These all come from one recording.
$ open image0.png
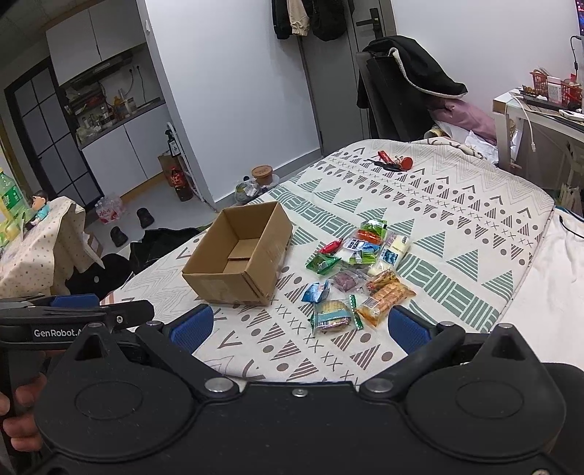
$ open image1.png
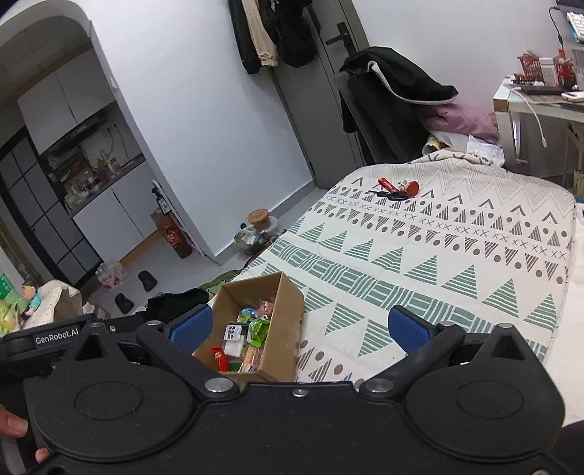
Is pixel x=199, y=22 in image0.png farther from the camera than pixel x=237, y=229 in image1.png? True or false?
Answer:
false
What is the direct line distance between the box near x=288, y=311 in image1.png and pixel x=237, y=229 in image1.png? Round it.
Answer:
approximately 1.3 m
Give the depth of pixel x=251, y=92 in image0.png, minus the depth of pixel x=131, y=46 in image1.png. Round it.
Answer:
0.5 m
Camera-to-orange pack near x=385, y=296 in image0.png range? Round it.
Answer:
approximately 0.4 m
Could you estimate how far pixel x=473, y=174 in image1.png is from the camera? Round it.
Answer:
approximately 0.6 m
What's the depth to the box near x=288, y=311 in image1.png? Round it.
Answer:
approximately 0.4 m
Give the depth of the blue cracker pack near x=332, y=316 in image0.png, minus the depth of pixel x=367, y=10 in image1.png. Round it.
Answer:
-0.5 m
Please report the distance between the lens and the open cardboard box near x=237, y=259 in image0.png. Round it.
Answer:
approximately 0.6 m
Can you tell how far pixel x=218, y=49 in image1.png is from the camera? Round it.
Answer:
approximately 1.2 m
